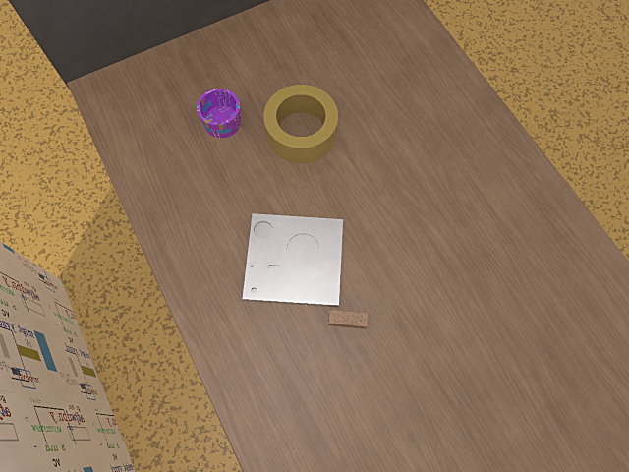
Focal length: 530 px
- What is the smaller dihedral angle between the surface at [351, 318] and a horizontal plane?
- 0 deg.
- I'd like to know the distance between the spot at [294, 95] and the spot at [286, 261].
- 26.1 cm.
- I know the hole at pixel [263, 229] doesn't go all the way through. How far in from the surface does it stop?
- 0.7 cm.
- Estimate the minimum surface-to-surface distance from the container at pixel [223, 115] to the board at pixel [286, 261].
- 14.3 cm.
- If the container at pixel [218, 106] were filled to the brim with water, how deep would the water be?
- 3.6 cm.
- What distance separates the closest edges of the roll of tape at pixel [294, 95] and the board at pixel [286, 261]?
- 9.5 cm.
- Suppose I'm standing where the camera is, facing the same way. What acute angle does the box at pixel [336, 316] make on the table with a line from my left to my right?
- 6 deg.
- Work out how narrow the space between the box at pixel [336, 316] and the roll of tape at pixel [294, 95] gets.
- 24.1 cm.
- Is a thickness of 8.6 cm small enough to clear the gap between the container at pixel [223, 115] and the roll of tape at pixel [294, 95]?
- No.
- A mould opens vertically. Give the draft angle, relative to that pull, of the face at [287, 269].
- 90 deg.
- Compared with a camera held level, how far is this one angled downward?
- 69 deg.
